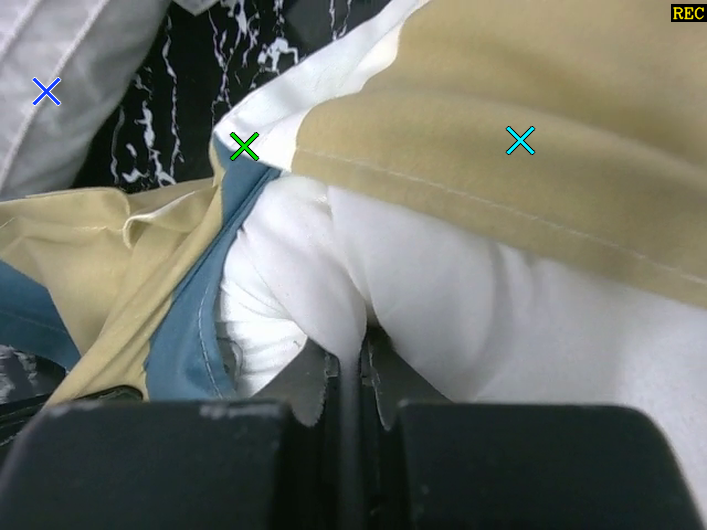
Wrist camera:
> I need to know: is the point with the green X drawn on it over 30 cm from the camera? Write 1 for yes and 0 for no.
0
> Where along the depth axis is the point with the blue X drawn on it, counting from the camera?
I'd estimate 25.8 cm.
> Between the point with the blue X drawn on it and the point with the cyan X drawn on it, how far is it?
I'd say 27.7 cm.
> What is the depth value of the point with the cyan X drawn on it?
Somewhere near 13.6 cm.
